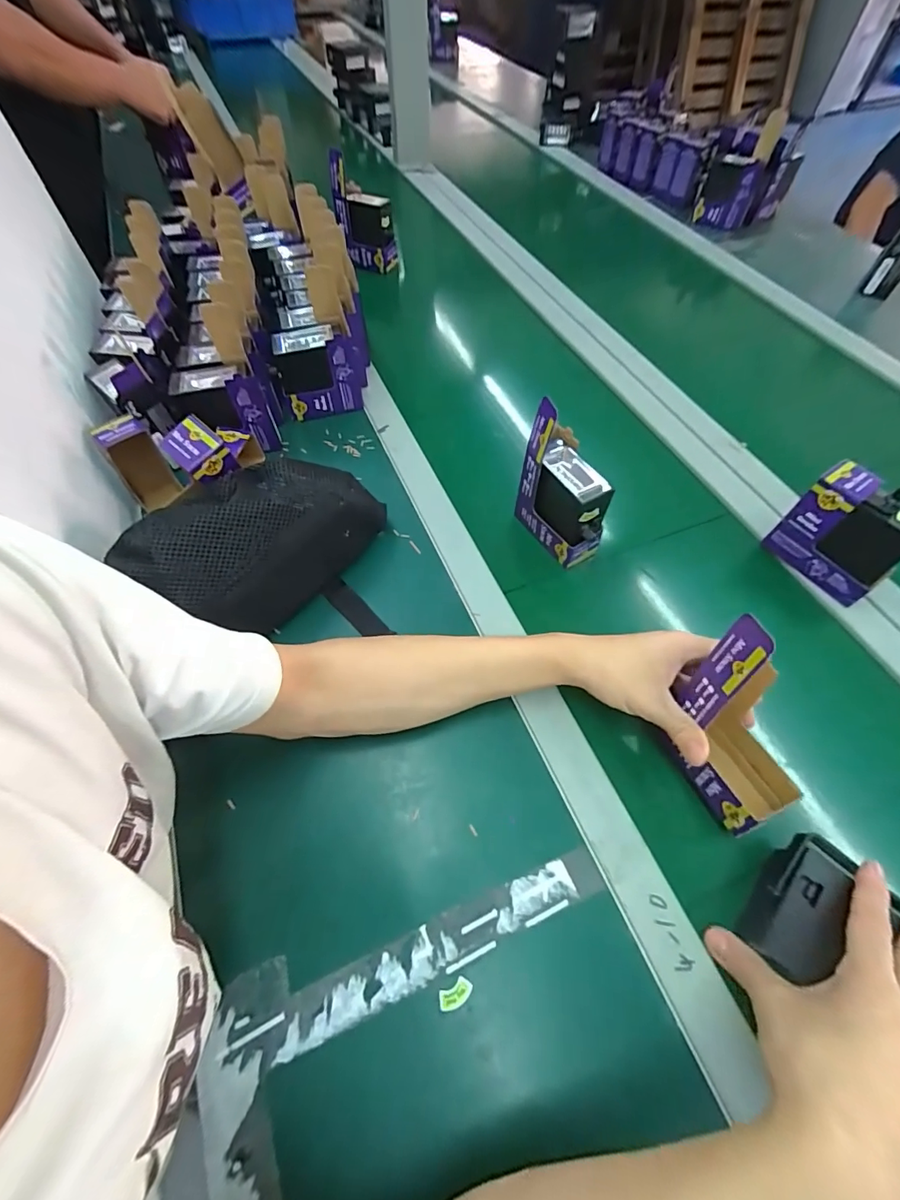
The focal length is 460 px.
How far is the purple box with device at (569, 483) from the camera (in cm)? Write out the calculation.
Edges: (545, 397), (567, 568)
True span ≈ 17.2 cm
Apparent span = √((567 − 545)² + (568 − 397)²) = 172 px
Depth = focal length × true span / apparent span = 460 × 17.2 / 172 = 46.0 cm
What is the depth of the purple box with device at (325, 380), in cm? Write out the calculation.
Edges: (274, 367), (366, 367)
True span ≈ 12.0 cm
Apparent span = 366 − 274 = 92 px
Depth = focal length × true span / apparent span = 460 × 12.0 / 92 = 60.0 cm
